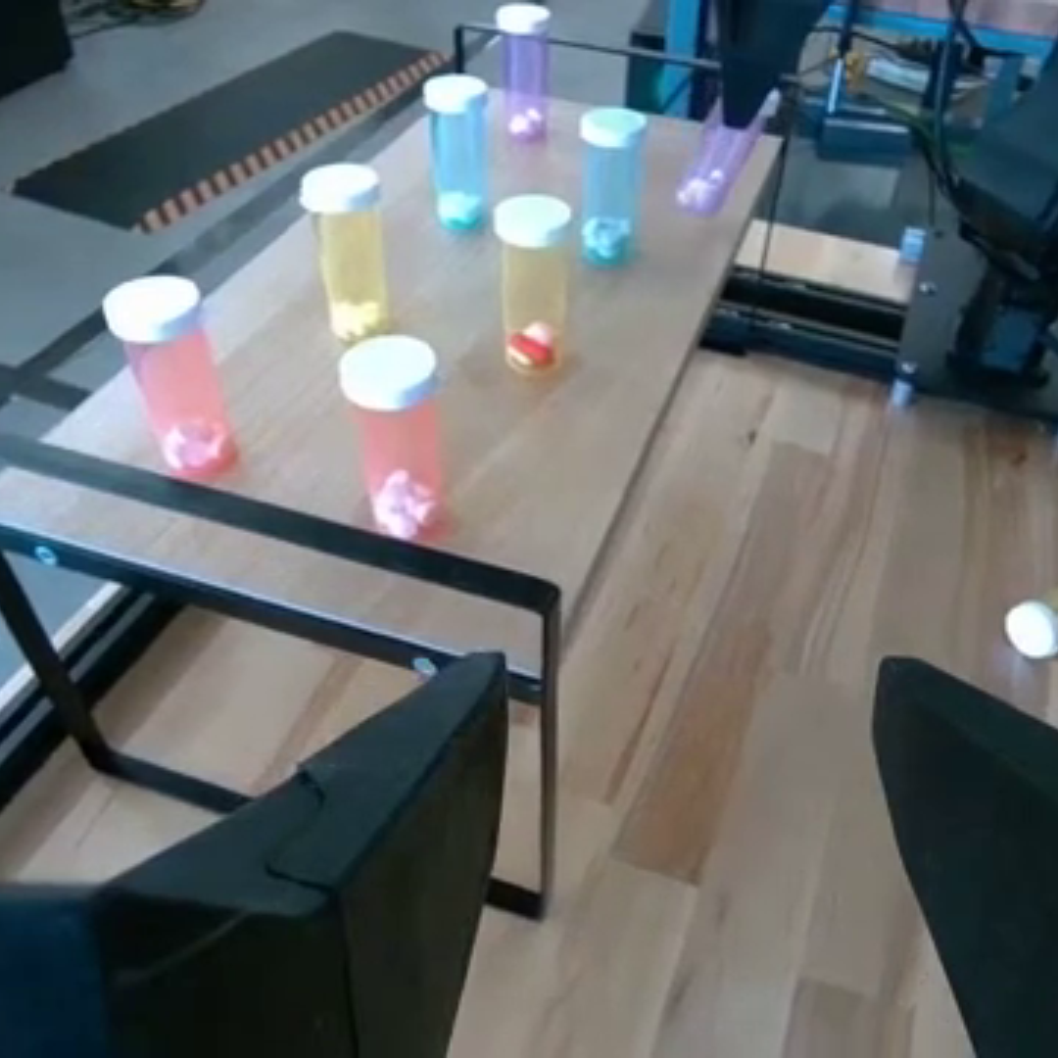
The white cap at (386,368) is approximately 2.6 cm in width.
The white cap at (386,368) has a depth from the camera of 26.0 cm.
The pink bottle at (151,307) is at a depth of 27.7 cm.
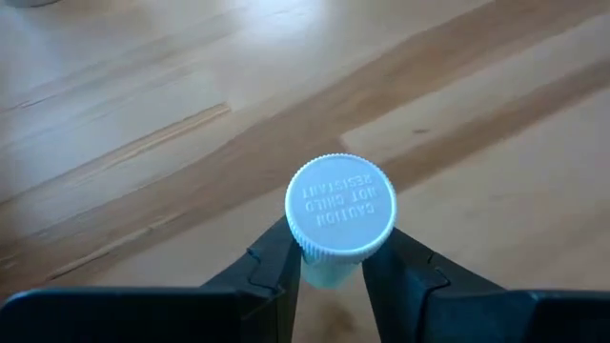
The white cap has a depth from the camera of 7.7 cm.
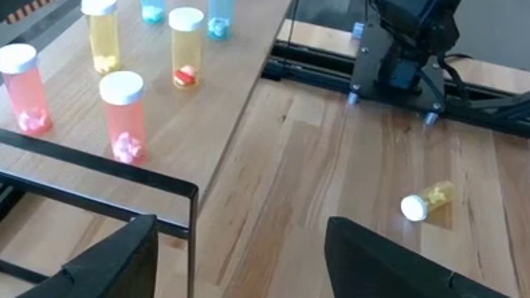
The white cap at (120,86) has a depth from the camera of 26.2 cm.
